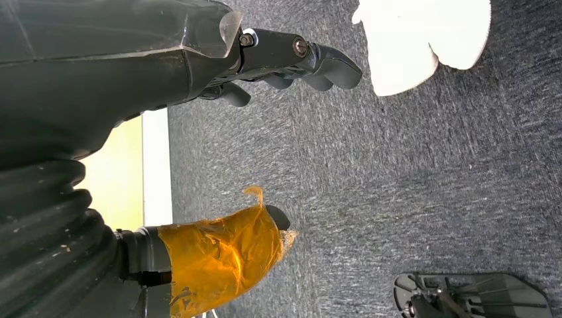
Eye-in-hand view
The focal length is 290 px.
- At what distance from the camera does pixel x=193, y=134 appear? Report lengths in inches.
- 49.6 inches
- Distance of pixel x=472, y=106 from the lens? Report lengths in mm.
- 518 millimeters
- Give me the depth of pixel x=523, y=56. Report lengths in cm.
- 47.1 centimeters
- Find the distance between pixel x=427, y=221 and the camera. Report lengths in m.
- 0.561 meters
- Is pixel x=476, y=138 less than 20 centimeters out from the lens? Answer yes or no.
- no
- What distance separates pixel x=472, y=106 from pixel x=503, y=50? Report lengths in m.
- 0.104 meters
